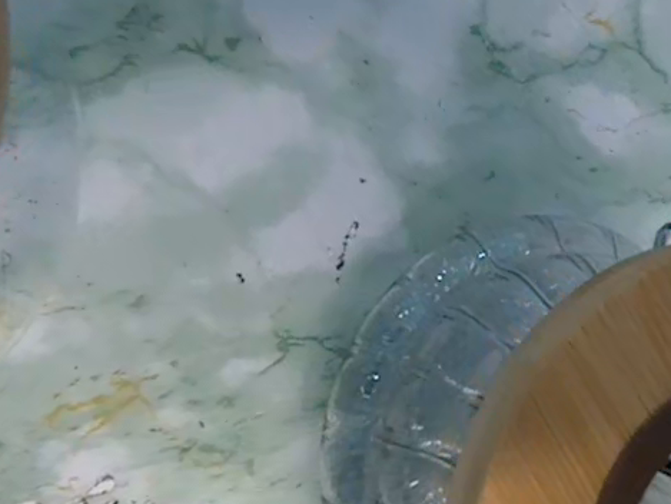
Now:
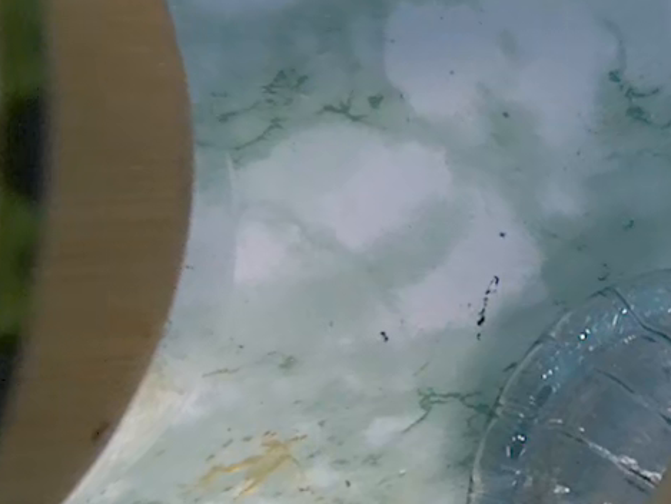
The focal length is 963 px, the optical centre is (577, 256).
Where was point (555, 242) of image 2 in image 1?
[416, 189]
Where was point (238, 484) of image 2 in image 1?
[85, 423]
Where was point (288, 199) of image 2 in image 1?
[139, 138]
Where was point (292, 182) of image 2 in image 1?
[144, 121]
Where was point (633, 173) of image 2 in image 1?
[493, 126]
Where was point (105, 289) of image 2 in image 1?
out of view
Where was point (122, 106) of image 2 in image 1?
out of view
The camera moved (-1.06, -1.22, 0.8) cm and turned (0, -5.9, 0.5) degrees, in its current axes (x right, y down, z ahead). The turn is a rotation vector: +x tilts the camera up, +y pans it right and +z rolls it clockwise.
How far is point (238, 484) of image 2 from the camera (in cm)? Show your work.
Match in image 1: (85, 423)
Lens distortion: small, but non-square pixels can throw off triangulation
Depth: about 21.8 cm
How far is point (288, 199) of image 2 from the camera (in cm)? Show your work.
Match in image 1: (139, 138)
Lens distortion: small, but non-square pixels can throw off triangulation
Depth: about 21.9 cm
